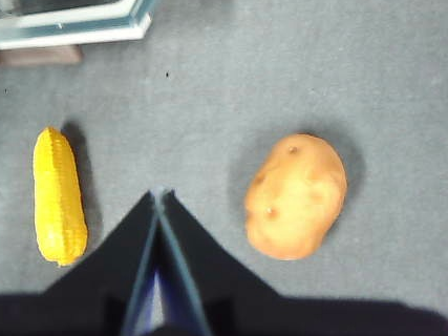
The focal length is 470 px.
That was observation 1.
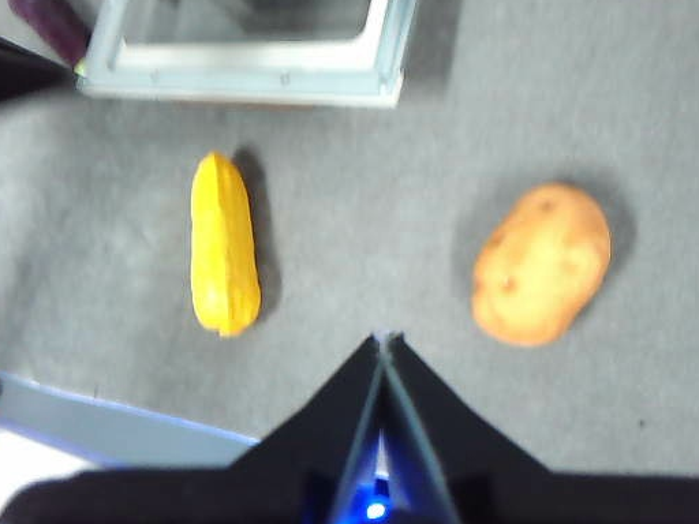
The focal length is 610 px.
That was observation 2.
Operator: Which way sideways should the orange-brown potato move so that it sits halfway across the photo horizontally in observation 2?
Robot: left
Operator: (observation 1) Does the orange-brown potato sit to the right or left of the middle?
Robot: right
